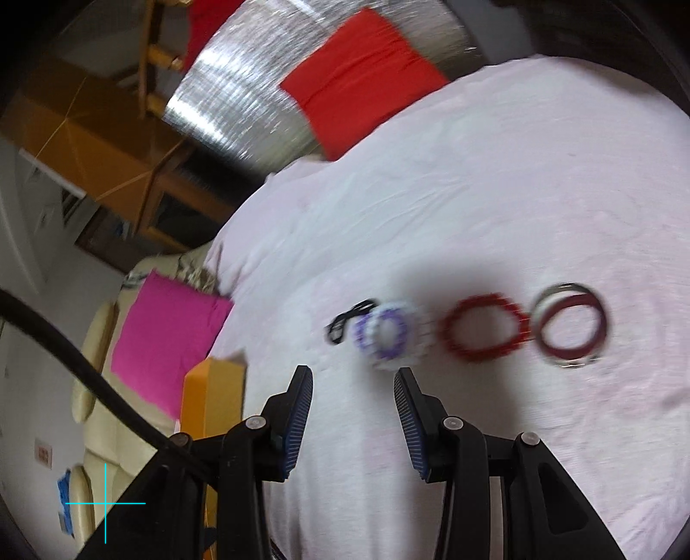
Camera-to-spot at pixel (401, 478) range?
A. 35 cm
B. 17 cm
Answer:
B
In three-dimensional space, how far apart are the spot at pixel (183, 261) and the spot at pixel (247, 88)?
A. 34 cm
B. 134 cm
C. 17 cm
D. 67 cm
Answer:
D
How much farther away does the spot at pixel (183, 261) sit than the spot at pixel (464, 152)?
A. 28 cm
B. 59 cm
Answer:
B
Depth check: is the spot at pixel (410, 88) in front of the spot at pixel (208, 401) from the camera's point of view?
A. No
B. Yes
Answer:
A
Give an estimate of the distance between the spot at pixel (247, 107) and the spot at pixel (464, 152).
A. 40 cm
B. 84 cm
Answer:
B
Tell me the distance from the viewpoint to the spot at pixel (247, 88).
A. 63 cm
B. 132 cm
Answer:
A
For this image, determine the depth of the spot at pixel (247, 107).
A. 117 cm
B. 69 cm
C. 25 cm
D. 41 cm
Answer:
B
